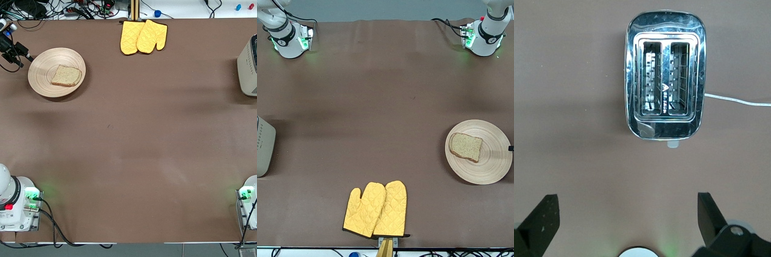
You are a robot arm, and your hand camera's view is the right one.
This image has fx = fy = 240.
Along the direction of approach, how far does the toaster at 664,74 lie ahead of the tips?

approximately 11.6 in

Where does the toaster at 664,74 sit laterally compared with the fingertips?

2.1 in right

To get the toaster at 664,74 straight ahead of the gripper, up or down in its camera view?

up

